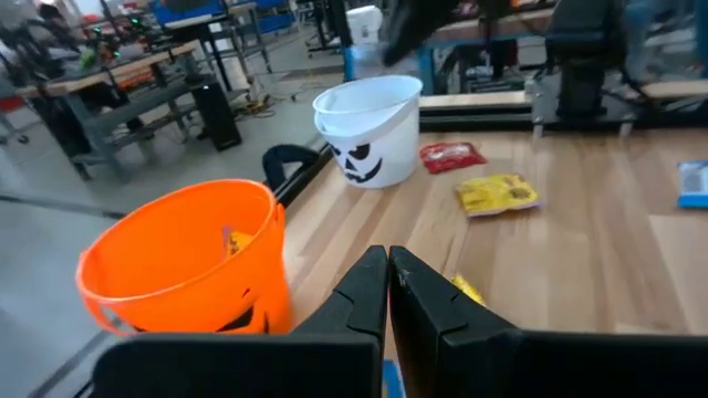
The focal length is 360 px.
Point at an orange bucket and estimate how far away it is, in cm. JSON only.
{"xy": [180, 269], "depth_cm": 33.9}
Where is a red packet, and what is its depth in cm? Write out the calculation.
Position in the image: (446, 156)
Edge pixels: (423, 161), (476, 150)
Span in pixels = sqrt((476 - 423)**2 + (161 - 150)**2) = 54 px
Real span ~ 7.8 cm
Depth = focal length * real span / span in pixels = 360 * 7.8 / 54 = 52.0 cm
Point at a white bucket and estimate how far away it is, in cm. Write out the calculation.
Position in the image: (384, 137)
Edge pixels: (320, 131), (418, 131)
Span in pixels = 418 - 320 = 98 px
Real span ~ 12.8 cm
Depth = focal length * real span / span in pixels = 360 * 12.8 / 98 = 47.0 cm
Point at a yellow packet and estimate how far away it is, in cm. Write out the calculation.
Position in the image: (495, 194)
Edge pixels: (461, 200), (532, 188)
Span in pixels = sqrt((532 - 461)**2 + (200 - 188)**2) = 72 px
Real span ~ 8.3 cm
Depth = focal length * real span / span in pixels = 360 * 8.3 / 72 = 41.5 cm
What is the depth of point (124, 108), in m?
3.02
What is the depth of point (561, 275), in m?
0.31
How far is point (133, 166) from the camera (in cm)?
328.7
